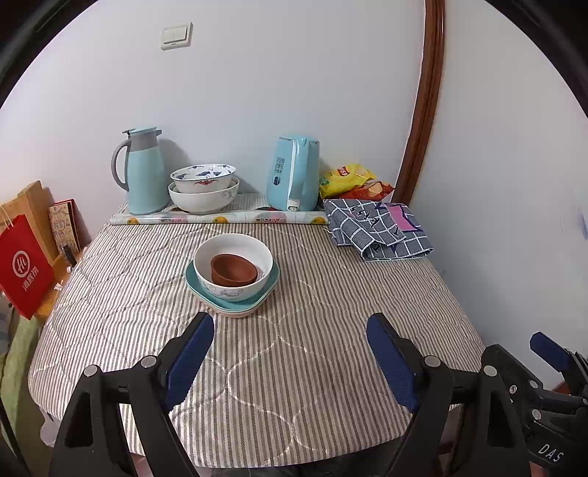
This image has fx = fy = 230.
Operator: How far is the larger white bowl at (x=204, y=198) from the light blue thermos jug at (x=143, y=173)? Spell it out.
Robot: twenty centimetres
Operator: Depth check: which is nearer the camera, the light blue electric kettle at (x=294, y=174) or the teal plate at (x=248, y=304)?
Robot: the teal plate
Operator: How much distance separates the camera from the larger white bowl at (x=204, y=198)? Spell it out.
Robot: forty-nine centimetres
